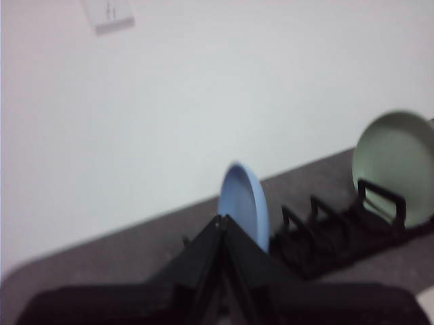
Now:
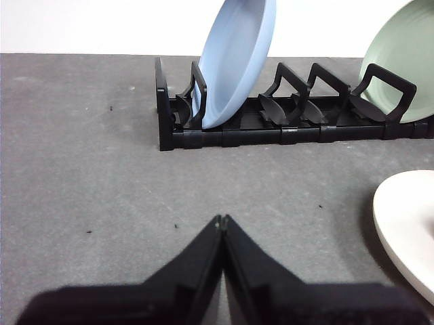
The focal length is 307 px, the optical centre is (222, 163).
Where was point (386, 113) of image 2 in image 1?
[390, 222]
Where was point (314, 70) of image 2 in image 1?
[313, 202]
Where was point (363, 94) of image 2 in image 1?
[364, 202]
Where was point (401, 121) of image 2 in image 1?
[406, 227]
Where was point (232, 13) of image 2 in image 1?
[233, 184]
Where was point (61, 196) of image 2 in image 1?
out of view
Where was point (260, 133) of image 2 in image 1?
hidden
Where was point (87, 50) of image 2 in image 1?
[126, 222]
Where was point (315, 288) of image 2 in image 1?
on the gripper
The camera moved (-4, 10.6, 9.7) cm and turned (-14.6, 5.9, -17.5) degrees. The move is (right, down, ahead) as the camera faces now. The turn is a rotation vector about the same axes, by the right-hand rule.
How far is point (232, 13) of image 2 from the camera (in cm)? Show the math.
In image 1: (233, 184)
Lens distortion: small
With the camera's turn undone = (233, 184) rotated by (14.6, -5.9, 17.5) degrees = (207, 104)
Parallax in y = 104 - 13 = 91 px
Pixels from centre = 104 - 163 = -59 px
Depth = (focal length × move down - pixels from centre × move ahead) / parallax = (307 × 10.6 - (-59) × 9.7) / 91 = (3254.2 - (-572.3)) / 91 = 3826.5 / 91 = 42.0 cm
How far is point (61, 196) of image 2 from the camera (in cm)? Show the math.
In image 1: out of view, so can't triangulate
Estimated depth ≈ 29.8 cm
